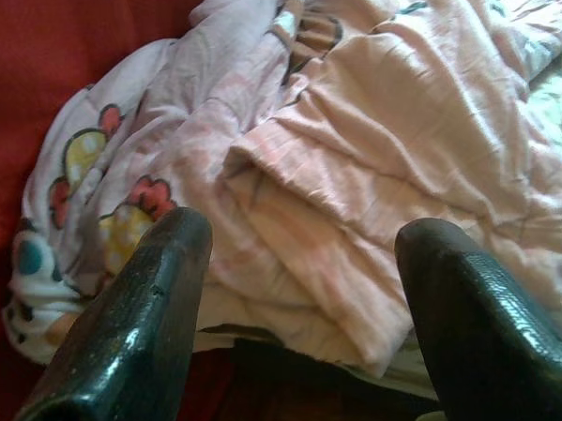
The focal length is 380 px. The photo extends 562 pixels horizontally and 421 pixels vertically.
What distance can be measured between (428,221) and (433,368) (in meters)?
0.03

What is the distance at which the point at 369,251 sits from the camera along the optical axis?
0.945 ft

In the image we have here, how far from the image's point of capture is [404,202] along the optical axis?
0.962 feet

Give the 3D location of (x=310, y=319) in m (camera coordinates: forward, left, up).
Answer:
(0.313, -0.024, -0.090)

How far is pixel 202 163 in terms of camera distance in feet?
1.05

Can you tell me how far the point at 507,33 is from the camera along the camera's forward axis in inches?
13.32

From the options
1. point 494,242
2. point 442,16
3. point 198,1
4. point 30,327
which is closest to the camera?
point 494,242

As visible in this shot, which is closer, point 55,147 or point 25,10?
point 25,10

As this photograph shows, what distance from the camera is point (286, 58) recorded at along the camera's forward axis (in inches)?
17.07

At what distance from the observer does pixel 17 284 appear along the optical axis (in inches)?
12.04

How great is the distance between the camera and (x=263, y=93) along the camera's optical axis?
0.39 metres

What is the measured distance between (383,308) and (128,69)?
359 millimetres

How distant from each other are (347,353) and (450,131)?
0.623 ft

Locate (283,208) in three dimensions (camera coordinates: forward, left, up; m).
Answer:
(0.313, -0.002, 0.001)

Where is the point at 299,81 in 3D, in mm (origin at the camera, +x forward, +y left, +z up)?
(426, -21, 146)

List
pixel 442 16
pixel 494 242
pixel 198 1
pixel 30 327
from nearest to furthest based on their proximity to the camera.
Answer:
pixel 494 242, pixel 30 327, pixel 442 16, pixel 198 1

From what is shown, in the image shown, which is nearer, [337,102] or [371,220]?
[371,220]

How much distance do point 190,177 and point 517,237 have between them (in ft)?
0.84

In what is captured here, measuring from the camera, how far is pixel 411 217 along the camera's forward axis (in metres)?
0.29

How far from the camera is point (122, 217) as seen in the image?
12.68 inches

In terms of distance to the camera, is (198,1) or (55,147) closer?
(55,147)

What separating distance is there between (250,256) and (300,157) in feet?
0.30

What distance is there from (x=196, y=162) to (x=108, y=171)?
0.310ft
